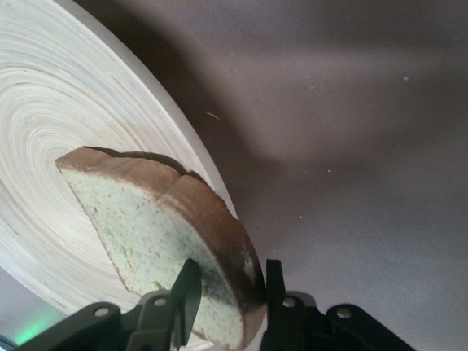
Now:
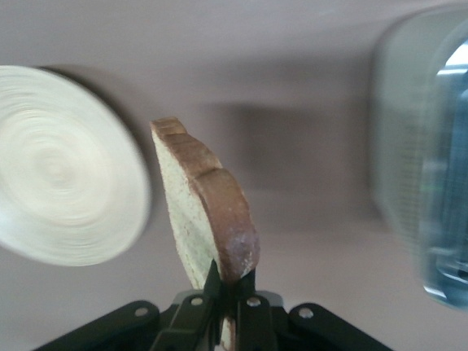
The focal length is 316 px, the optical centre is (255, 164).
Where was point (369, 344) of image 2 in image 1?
on the gripper
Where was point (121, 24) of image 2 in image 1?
out of view
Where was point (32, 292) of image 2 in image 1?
hidden
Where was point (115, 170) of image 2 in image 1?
hidden
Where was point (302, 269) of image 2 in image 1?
out of view
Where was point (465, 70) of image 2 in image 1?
out of view
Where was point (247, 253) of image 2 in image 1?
moved
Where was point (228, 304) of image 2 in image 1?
on the gripper
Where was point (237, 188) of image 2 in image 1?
moved
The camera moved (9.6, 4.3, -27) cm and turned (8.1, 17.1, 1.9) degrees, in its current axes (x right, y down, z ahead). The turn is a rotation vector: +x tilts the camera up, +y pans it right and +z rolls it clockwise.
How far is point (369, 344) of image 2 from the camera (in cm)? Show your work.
In image 1: it moves with the camera, so can't triangulate
Estimated depth: about 9.4 cm
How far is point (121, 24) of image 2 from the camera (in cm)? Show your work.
In image 1: out of view, so can't triangulate
Estimated depth: about 37.9 cm
